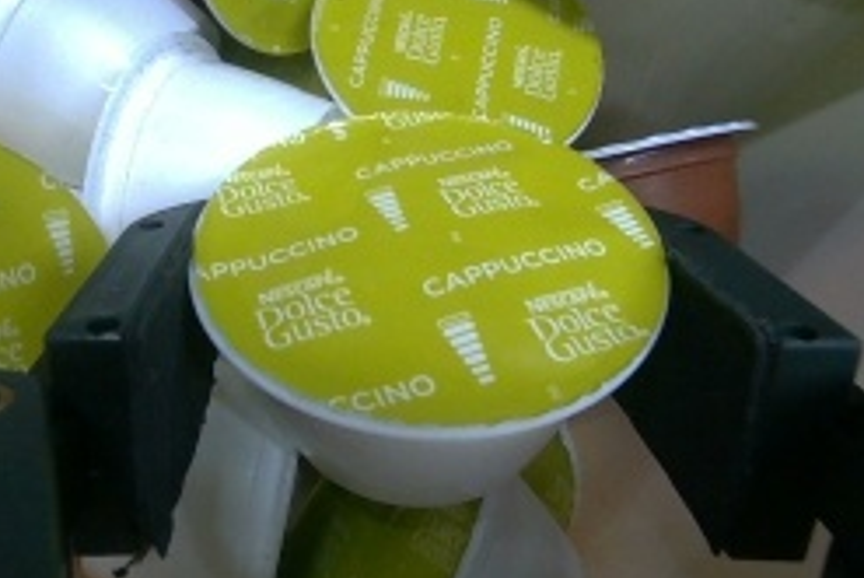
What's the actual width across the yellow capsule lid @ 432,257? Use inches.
approximately 1.9 inches
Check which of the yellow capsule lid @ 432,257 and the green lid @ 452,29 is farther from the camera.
the green lid
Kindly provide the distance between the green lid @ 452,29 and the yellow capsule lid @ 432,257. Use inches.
approximately 2.9 inches
